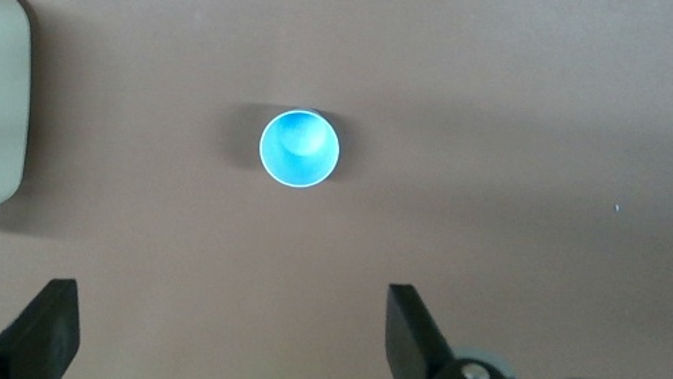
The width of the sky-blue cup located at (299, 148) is 8.2 centimeters.
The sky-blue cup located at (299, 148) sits 59.3 centimeters from the camera.
